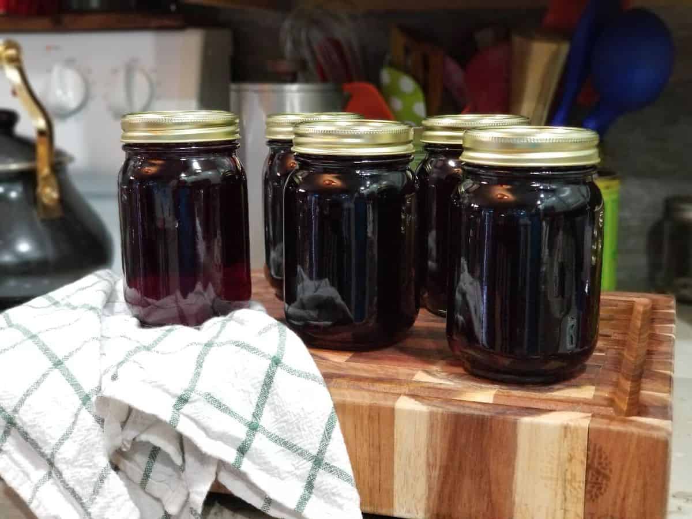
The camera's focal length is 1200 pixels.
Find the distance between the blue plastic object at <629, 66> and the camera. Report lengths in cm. 96.0 cm
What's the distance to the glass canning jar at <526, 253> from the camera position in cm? 67.2 cm
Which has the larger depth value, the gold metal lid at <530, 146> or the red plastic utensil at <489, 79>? the red plastic utensil
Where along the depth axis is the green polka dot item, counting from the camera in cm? 105.8 cm
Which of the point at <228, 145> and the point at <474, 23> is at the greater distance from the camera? the point at <474, 23>
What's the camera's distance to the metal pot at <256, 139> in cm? 104.5 cm
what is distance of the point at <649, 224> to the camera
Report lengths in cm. 108.5 cm
